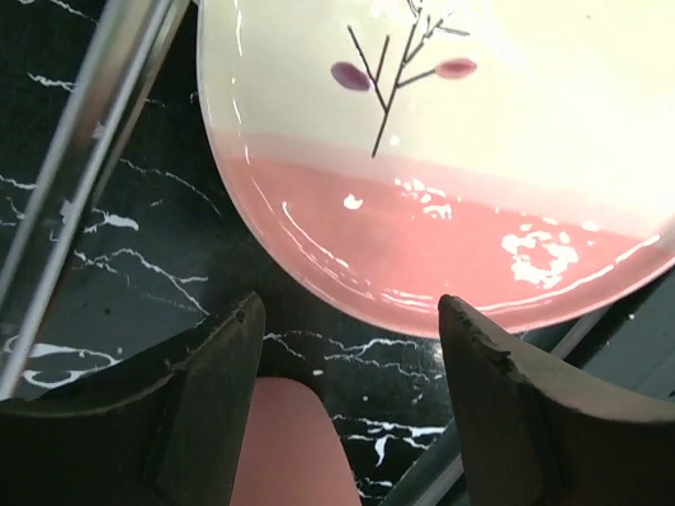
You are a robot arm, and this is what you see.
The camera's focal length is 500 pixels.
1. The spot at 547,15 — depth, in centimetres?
15.0 cm
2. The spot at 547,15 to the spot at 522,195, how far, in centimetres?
6.2 cm
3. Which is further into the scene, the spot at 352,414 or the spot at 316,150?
The spot at 352,414
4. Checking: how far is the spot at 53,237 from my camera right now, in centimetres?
17.6 cm
